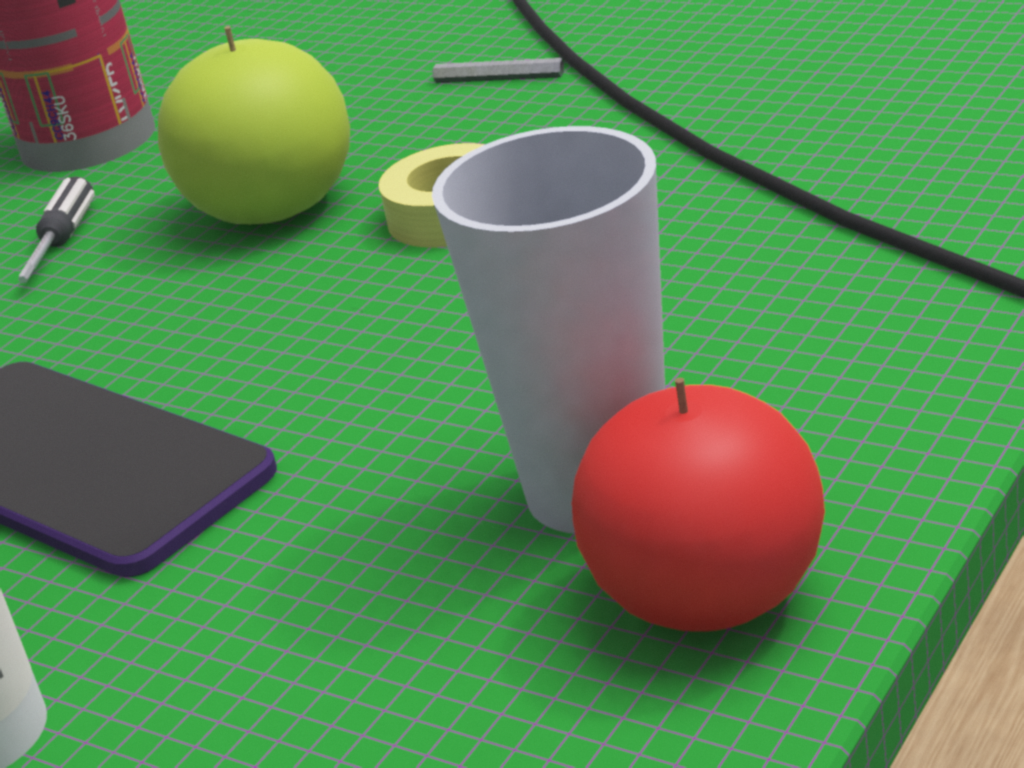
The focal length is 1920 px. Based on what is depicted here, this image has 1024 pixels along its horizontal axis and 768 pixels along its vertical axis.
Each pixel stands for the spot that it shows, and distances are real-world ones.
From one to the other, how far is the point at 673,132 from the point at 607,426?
308 mm

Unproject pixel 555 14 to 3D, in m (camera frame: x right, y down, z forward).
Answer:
(0.022, -0.186, 0.968)

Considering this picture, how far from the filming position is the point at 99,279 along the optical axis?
80.1 centimetres

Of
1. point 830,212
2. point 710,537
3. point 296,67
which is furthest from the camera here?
point 296,67

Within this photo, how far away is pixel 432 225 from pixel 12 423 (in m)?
0.18

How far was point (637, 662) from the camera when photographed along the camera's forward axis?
21.30 inches

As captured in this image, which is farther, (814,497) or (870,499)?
(870,499)

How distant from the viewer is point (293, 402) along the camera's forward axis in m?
0.69

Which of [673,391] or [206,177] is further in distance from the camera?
[206,177]

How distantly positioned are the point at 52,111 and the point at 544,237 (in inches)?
16.82

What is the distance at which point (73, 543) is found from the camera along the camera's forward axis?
0.62 meters

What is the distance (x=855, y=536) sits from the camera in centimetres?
57.3

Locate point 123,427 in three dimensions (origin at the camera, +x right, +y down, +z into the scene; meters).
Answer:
(-0.137, 0.015, 0.680)

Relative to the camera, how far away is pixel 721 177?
786 millimetres

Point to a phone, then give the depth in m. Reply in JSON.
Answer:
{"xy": [114, 471], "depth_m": 0.656}

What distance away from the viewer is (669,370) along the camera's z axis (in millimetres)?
668

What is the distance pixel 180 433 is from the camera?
2.199 feet

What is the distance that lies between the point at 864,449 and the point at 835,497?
0.087 feet
